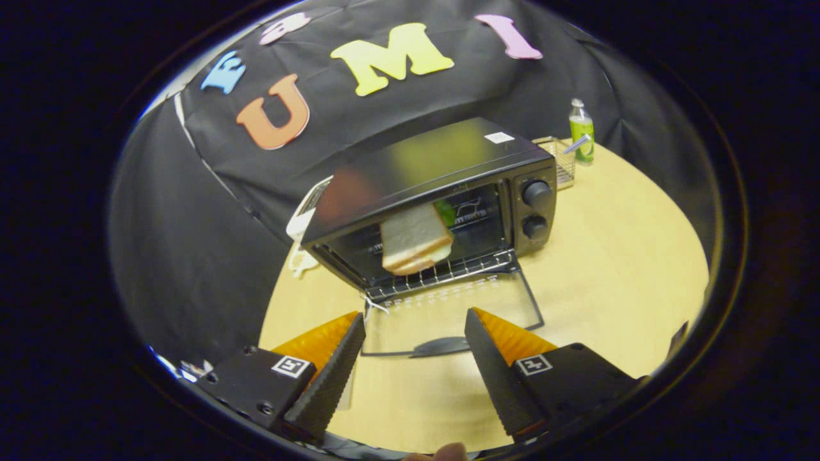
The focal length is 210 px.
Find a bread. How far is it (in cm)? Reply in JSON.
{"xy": [414, 238], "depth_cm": 28.0}
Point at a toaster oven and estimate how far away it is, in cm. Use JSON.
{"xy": [442, 198], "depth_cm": 20.1}
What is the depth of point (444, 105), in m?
0.549
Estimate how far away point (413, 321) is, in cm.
29.7
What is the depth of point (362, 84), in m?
0.488
